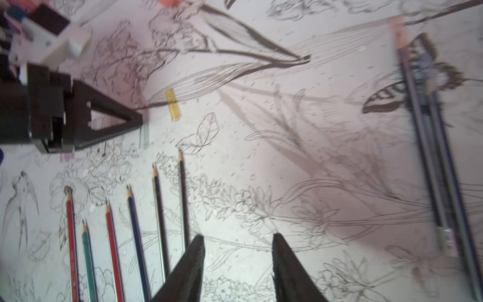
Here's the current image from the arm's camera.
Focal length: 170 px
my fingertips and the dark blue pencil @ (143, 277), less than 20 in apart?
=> yes
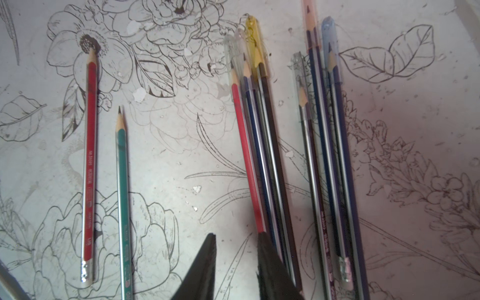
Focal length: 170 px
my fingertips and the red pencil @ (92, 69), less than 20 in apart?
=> yes
